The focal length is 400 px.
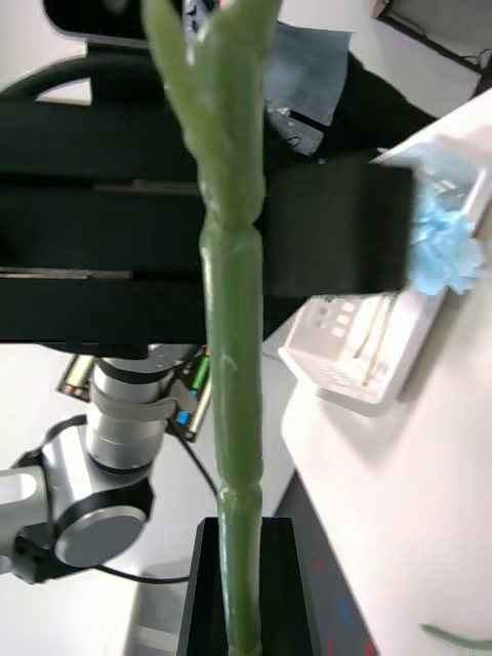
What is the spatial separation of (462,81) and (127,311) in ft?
9.17

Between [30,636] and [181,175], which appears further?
[30,636]

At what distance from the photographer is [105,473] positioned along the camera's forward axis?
1.196 feet

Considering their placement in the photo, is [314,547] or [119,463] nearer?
[119,463]

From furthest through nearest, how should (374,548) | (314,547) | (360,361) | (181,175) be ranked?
(314,547) > (360,361) > (374,548) > (181,175)

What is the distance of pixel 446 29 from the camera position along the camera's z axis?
210.6 centimetres

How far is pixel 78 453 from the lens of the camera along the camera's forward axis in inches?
14.90

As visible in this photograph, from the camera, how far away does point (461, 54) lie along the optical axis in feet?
7.05

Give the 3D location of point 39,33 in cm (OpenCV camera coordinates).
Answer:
(-97.9, -144.2, 193.9)

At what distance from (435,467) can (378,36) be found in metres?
2.44

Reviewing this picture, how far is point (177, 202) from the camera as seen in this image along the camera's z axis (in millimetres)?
113

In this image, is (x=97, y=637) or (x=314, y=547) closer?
(x=314, y=547)

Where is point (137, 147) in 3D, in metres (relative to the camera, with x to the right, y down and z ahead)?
(-0.028, -0.049, 0.108)

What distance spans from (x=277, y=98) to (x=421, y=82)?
1348mm

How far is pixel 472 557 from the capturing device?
35.6 centimetres

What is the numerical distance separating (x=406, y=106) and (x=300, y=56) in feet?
1.38

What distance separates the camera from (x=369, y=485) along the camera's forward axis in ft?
1.79

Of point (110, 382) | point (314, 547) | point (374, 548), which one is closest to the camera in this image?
point (110, 382)

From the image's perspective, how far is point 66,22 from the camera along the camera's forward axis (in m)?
0.12

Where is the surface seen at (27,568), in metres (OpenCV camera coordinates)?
(-0.185, 0.207, 0.345)

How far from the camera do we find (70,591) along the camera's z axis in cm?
248.3

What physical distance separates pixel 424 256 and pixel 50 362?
2217 millimetres
